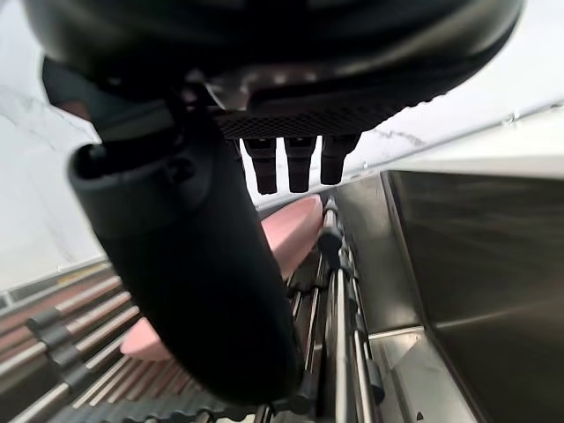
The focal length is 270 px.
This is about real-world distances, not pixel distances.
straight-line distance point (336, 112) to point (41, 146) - 76.0 cm.
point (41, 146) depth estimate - 57.2 cm.
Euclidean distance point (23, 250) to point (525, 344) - 92.1 cm.
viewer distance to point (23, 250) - 63.7 cm.
